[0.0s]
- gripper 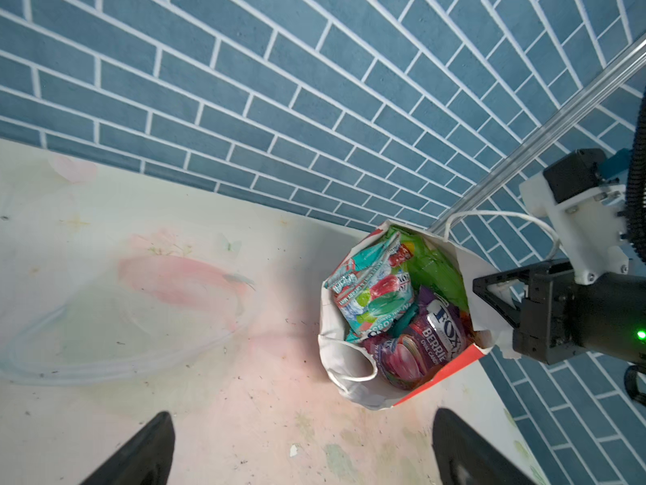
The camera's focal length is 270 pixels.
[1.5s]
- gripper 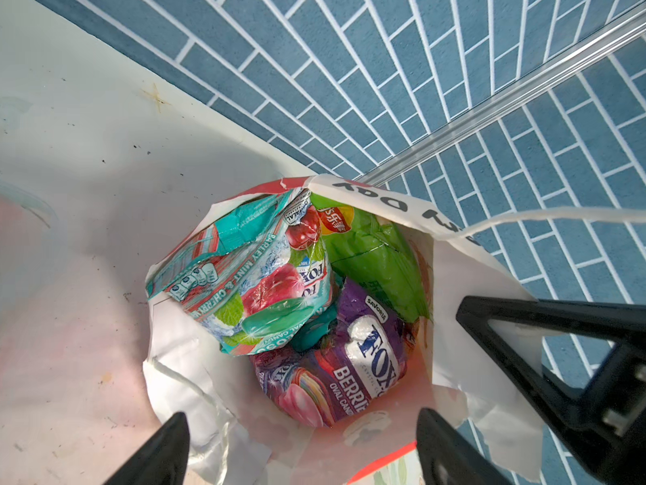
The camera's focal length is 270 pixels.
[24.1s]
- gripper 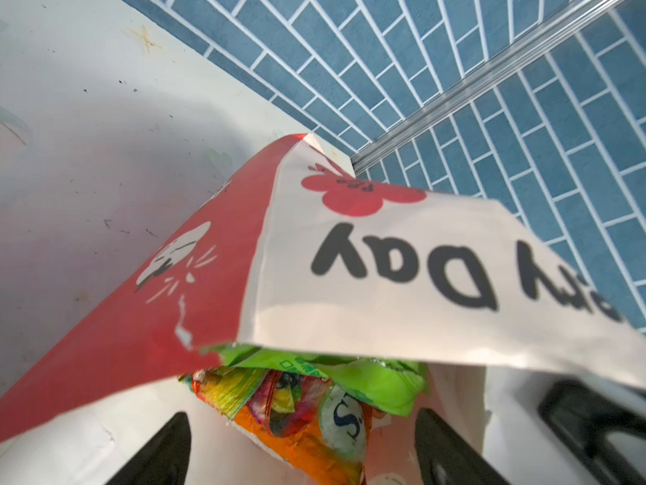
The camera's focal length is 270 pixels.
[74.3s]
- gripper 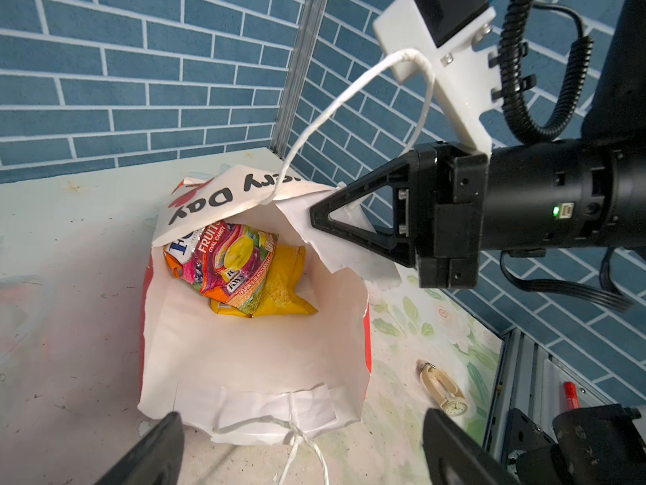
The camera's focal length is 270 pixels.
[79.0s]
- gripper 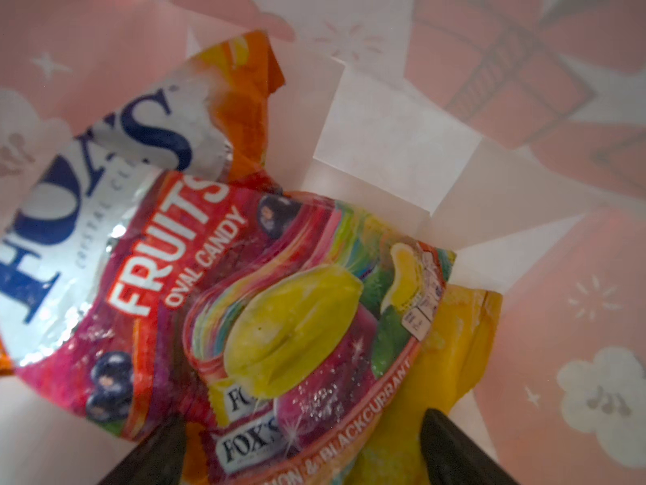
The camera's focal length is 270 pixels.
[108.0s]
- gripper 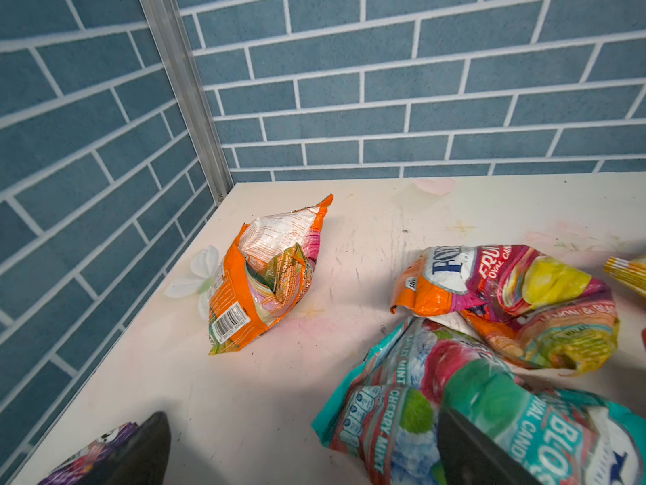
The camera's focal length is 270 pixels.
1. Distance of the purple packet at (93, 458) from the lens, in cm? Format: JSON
{"result_cm": 12.8}
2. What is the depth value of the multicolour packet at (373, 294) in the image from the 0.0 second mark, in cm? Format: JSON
{"result_cm": 34.2}
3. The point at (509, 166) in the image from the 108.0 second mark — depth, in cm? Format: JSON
{"result_cm": 40.6}
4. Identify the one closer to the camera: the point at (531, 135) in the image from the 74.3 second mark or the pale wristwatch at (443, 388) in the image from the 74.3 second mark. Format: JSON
{"result": "point at (531, 135) in the image from the 74.3 second mark"}
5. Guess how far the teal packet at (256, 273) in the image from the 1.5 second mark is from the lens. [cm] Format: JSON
{"result_cm": 15.9}
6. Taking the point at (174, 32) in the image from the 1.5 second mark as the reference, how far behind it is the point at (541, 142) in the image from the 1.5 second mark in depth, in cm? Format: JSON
{"result_cm": 27.1}
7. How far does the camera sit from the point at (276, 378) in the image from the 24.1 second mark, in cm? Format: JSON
{"result_cm": 17.0}
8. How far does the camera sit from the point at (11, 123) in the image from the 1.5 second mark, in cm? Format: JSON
{"result_cm": 17.7}
